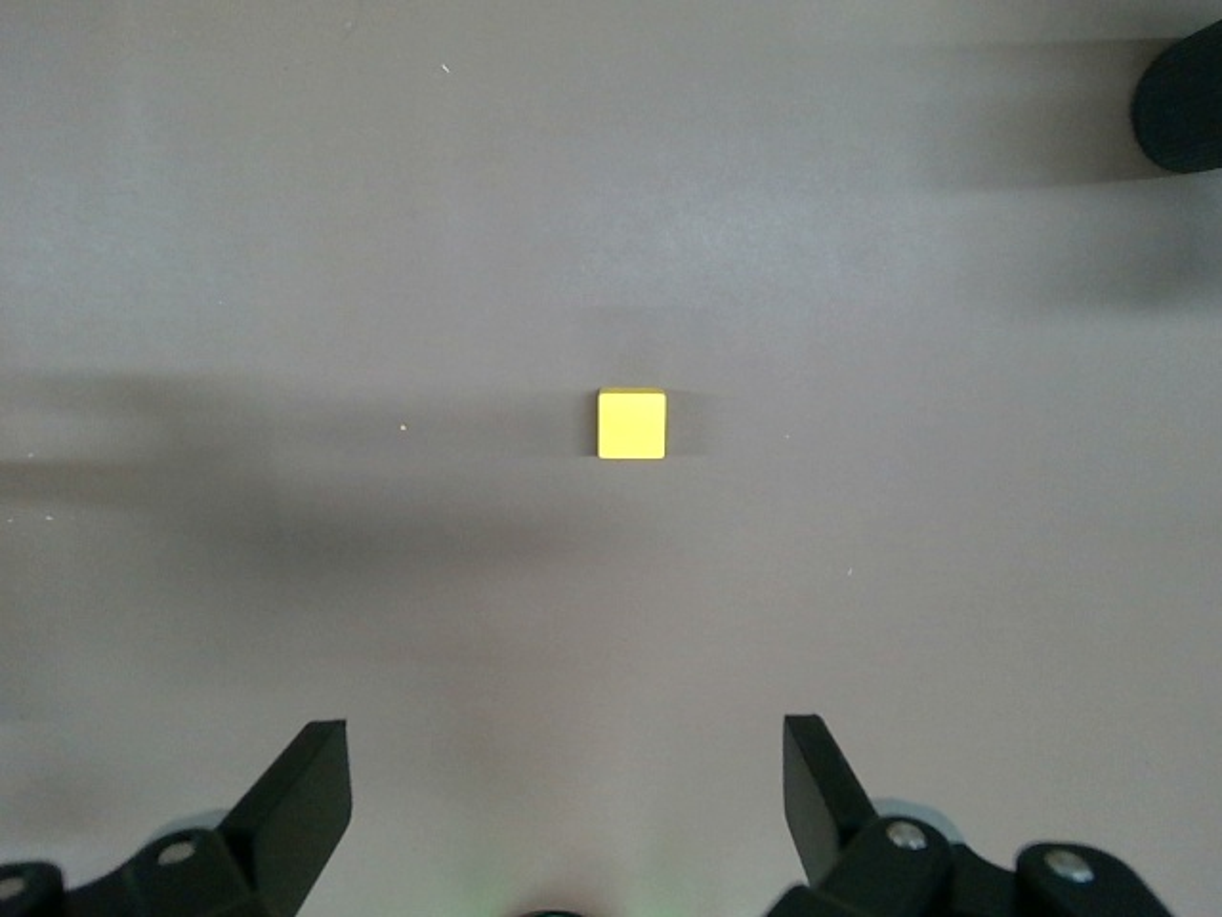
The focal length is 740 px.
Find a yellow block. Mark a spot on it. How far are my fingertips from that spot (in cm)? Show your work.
Where the fingertips would meet: at (567, 730), depth ≈ 16.4 cm
Yellow block: at (632, 423), depth ≈ 54.9 cm
Ahead = object depth − fingertip depth = 54.9 − 16.4 = 38.5 cm
Right of the fingertips ≈ 2.3 cm
Down from the fingertips ≈ -8.8 cm
Total distance = √(ahead² + right² + down²) = √(38.5² + 2.3² + (-8.8)²) = 39.6 cm
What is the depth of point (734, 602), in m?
0.62
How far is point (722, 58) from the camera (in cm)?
53.6
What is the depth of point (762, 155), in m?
0.55
